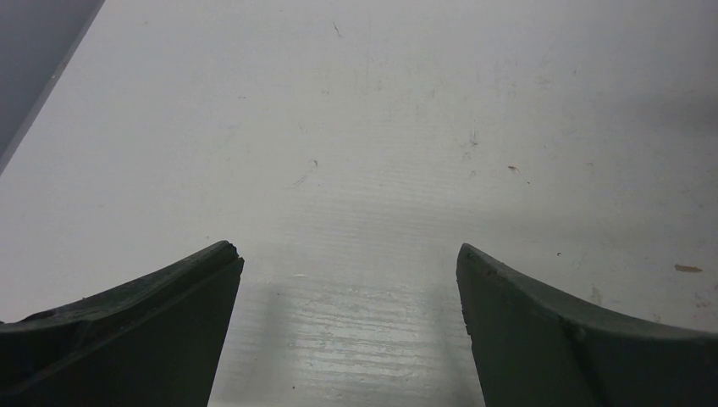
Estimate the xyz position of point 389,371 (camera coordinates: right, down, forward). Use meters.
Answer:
(0.015, 0.076, 0.170)

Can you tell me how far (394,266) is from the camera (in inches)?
7.57

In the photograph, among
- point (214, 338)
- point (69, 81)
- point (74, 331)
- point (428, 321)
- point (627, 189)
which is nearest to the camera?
point (74, 331)

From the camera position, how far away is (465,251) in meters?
0.14

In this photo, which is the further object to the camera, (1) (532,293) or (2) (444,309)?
(2) (444,309)

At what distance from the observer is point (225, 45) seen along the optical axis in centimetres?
26.7

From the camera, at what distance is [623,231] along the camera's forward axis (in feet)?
0.65

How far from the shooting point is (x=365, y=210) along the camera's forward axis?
0.678ft

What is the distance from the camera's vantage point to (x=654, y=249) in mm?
192

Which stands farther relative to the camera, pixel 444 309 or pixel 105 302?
pixel 444 309

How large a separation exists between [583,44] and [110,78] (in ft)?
1.11

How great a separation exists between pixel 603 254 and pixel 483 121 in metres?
0.10

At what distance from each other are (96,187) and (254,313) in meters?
0.13

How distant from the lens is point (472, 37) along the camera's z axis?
0.27 metres

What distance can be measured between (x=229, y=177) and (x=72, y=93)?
138 mm

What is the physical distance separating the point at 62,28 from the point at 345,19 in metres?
0.21

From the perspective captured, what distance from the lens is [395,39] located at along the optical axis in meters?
0.27

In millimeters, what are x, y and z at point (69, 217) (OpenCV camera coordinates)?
(-165, 5, 208)

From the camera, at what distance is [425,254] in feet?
0.64

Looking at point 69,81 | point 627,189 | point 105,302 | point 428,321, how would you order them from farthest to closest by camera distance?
1. point 69,81
2. point 627,189
3. point 428,321
4. point 105,302

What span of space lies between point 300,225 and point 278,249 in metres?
0.02

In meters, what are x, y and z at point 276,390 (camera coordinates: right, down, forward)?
(-0.037, 0.084, 0.168)

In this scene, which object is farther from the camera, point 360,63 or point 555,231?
point 360,63
